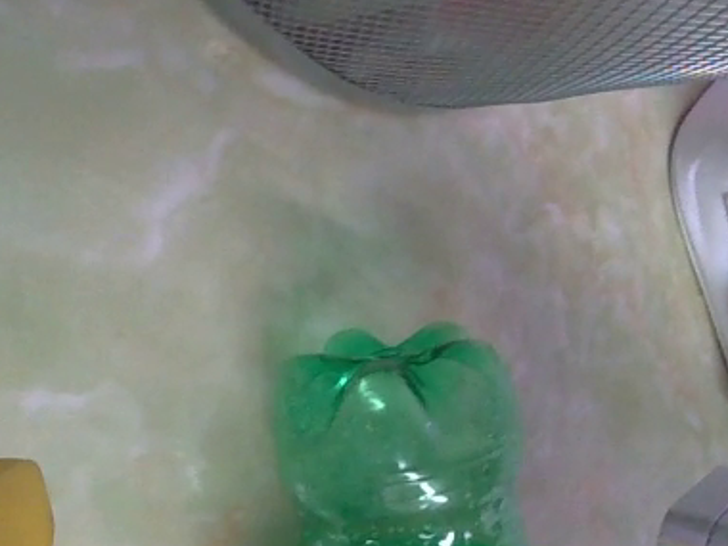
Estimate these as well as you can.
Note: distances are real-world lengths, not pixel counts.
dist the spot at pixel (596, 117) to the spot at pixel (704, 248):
0.095 metres
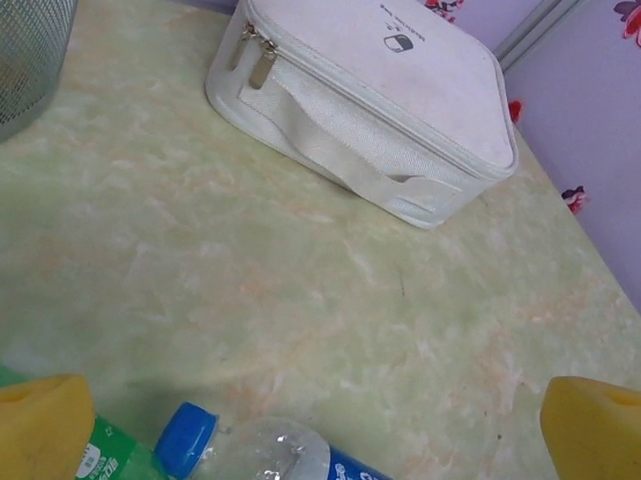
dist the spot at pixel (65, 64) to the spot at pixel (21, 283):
0.169 metres
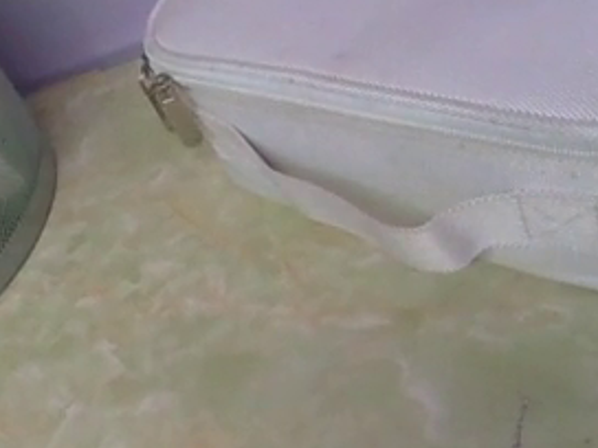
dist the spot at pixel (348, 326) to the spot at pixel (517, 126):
0.123 metres
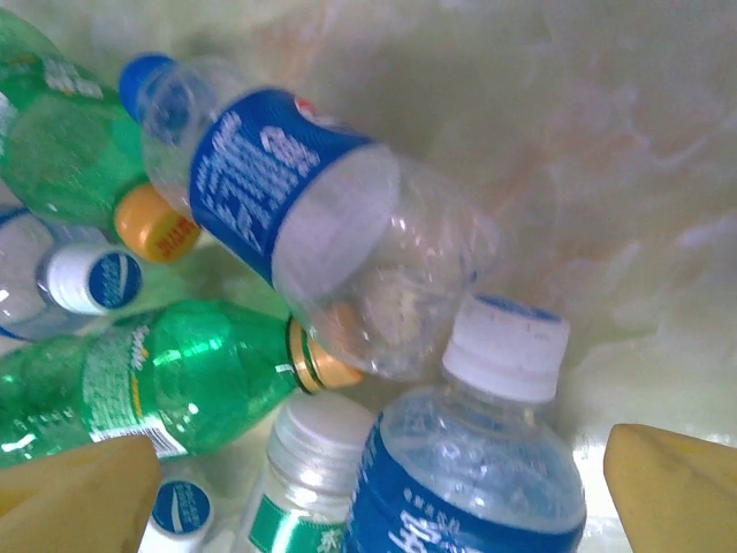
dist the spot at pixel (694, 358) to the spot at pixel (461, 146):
0.098 metres
